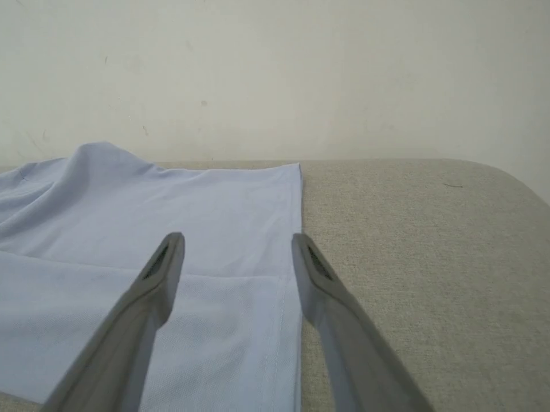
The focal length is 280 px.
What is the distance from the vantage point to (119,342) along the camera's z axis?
60 mm

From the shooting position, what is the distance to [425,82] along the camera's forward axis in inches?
18.41

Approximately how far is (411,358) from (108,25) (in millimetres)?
562

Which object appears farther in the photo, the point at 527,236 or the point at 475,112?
the point at 475,112

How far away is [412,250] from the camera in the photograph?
0.27 metres

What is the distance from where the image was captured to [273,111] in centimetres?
49.9

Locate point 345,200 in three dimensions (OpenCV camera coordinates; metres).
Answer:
(0.076, -0.006, 0.325)

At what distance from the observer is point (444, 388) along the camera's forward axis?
180 millimetres

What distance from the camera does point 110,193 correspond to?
1.085ft

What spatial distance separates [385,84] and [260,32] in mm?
212

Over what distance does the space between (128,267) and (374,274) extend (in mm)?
211

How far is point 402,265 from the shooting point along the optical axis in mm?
251

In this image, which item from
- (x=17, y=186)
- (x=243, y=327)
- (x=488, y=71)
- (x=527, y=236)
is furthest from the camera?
(x=488, y=71)

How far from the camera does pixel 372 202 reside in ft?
1.06

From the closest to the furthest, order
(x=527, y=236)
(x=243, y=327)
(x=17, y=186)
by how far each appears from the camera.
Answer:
(x=243, y=327)
(x=527, y=236)
(x=17, y=186)

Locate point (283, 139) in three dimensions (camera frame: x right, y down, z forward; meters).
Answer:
(0.014, -0.123, 0.534)

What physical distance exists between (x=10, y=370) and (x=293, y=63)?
0.49 metres

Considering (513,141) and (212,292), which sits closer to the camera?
(212,292)

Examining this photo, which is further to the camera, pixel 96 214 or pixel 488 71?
pixel 488 71

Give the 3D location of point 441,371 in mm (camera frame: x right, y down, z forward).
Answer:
(104, 104, 187)

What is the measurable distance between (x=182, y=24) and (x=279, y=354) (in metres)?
0.46

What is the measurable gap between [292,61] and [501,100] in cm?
34.1

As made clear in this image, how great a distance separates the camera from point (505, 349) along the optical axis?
7.86 inches
